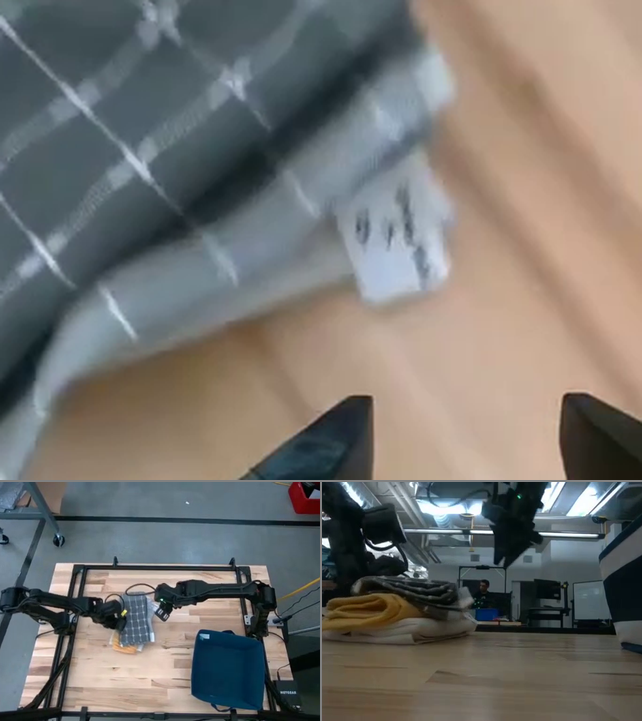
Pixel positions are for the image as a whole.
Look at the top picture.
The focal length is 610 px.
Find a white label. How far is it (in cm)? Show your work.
Pixel: (397, 235)
Edges: (343, 245), (450, 208)
Size in the image = √((450 - 343)² + (245 - 208)²) = 113 px
Physical size ≈ 5.0 cm
Depth = focal length · physical size / size in the image = 610 · 5.0 / 113 = 27.0 cm
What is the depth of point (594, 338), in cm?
27.0
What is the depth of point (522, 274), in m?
0.27
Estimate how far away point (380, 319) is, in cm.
26.5
